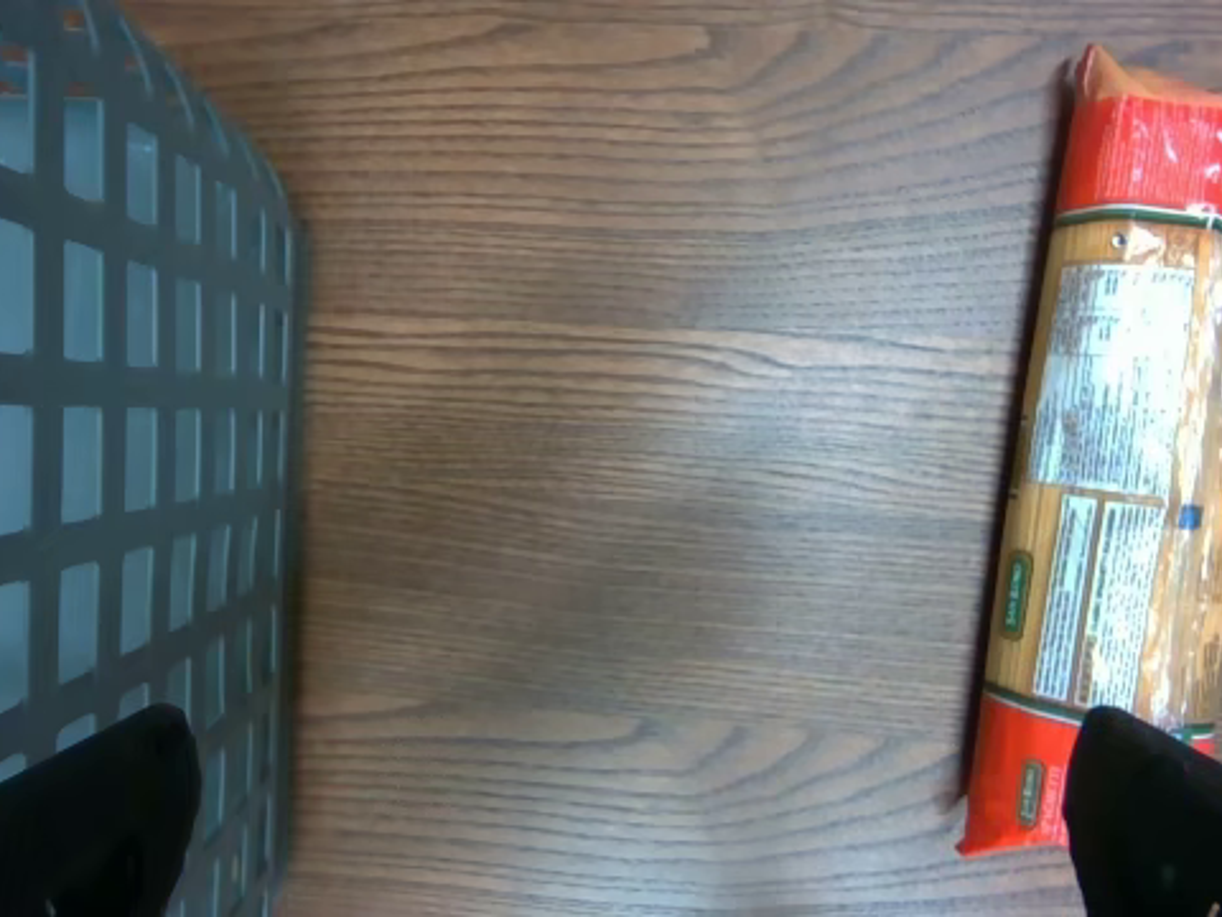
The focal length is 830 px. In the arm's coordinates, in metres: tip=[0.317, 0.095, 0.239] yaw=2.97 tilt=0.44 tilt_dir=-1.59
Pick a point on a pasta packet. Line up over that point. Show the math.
Pasta packet: at (1192, 161)
Where the gripper would land: (660, 531)
Error right in the image ≈ 0.187 m
Error up in the image ≈ 0.137 m
Image right, in the arm's axes = (cos(yaw), sin(yaw)) = (cos(2.97), sin(2.97)) = (-0.985, 0.171)
Image up, in the arm's axes = (-sin(yaw), cos(yaw)) = (-0.171, -0.985)
Move = error right * image right + error up * image up = 0.187 * (-0.985, 0.171) + 0.137 * (-0.171, -0.985) = (-0.208, -0.103) m
New position = tip + move = (0.317, 0.095) + (-0.208, -0.103) = (0.109, -0.008) m
Distance to move = sqrt((-0.208)^2 + (-0.103)^2) = 0.232 m
Lined up to begin with (within 0.02 m)? 0.232 >= 0.02, so no
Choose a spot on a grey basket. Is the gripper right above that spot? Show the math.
Grey basket: at (49, 245)
Where the gripper would land: (660, 531)
Error right in the image ≈ -0.138 m
Error up in the image ≈ 0.081 m
Image right, in the arm's axes = (cos(yaw), sin(yaw)) = (cos(2.97), sin(2.97)) = (-0.985, 0.171)
Image up, in the arm's axes = (-sin(yaw), cos(yaw)) = (-0.171, -0.985)
Move = error right * image right + error up * image up = -0.138 * (-0.985, 0.171) + 0.081 * (-0.171, -0.985) = (0.122, -0.103) m
New position = tip + move = (0.317, 0.095) + (0.122, -0.103) = (0.439, -0.008) m
Distance to move = sqrt(0.122^2 + (-0.103)^2) = 0.160 m
Lined up (within 0.02 m)? 0.160 >= 0.02, so no
